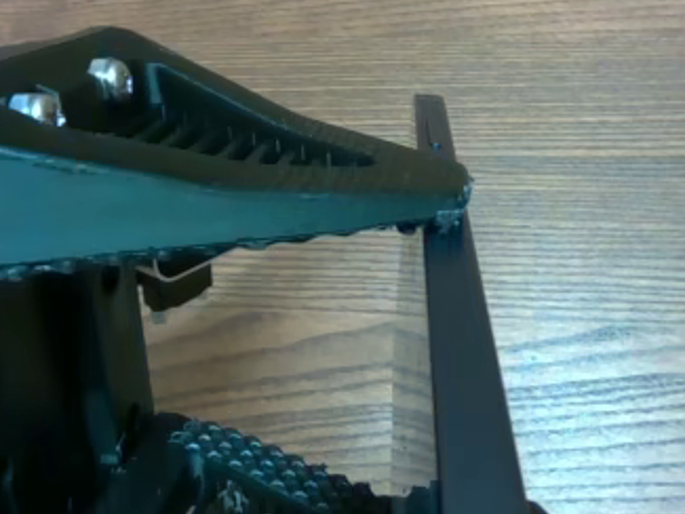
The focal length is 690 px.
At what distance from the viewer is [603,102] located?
0.372m

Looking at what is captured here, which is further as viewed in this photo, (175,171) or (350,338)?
(350,338)

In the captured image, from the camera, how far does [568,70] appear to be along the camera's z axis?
38.3 centimetres

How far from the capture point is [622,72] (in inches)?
14.84

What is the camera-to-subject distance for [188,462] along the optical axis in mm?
160

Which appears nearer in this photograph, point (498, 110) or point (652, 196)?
point (652, 196)

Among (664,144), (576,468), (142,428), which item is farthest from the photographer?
(664,144)

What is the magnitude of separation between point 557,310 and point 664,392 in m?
0.063

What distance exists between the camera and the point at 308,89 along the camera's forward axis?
40.4 cm

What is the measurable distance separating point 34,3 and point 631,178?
38.7cm

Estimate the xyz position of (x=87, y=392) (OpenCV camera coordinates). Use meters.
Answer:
(-0.055, 0.029, 0.151)

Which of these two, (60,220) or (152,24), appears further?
(152,24)

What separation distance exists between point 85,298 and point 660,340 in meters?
0.273

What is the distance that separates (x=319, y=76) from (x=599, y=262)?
192mm

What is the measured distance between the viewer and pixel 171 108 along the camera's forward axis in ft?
0.409

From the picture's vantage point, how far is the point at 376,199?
0.323 feet

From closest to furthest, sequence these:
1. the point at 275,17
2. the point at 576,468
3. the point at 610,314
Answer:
the point at 576,468 → the point at 610,314 → the point at 275,17

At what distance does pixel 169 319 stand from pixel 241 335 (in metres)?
0.040

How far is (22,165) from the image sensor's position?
3.50 inches

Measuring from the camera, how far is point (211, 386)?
1.136 feet

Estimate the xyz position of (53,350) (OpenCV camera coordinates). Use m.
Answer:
(-0.057, 0.019, 0.140)

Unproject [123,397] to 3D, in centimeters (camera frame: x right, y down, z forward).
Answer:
(-5.0, 3.2, 15.9)

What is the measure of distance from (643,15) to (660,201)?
0.119 metres
